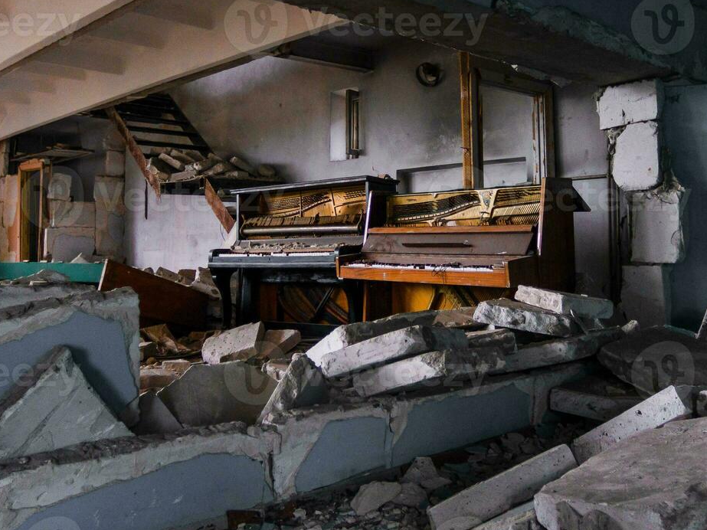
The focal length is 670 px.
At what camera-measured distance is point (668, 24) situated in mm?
4256

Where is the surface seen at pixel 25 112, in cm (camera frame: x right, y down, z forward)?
(-476, -221, 917)

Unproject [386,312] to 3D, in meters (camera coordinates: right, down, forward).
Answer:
(0.28, 0.41, 6.08)

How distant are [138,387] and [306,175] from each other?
6.06 m

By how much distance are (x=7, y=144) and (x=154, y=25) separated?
5721 millimetres

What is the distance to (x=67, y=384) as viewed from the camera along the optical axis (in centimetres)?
207

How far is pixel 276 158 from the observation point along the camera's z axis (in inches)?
336

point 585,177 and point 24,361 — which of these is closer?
point 24,361

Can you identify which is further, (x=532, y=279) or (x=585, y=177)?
(x=585, y=177)

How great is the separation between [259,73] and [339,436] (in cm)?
704

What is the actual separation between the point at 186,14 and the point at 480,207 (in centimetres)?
319

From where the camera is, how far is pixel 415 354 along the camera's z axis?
277 centimetres

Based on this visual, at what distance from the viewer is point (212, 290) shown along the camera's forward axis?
270 inches

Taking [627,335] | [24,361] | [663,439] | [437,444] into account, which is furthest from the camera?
[627,335]

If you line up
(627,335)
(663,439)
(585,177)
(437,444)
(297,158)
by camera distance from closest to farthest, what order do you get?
(663,439) → (437,444) → (627,335) → (585,177) → (297,158)

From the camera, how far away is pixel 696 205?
464 cm

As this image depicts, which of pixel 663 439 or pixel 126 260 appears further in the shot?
pixel 126 260

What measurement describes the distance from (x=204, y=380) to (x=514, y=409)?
1.63 metres

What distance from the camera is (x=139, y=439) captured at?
7.22 ft

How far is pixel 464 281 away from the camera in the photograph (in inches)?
196

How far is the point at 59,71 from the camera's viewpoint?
744 centimetres

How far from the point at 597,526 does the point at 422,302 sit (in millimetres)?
4053

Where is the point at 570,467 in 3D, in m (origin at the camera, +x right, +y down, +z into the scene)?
(0.79, 0.74, 2.60)
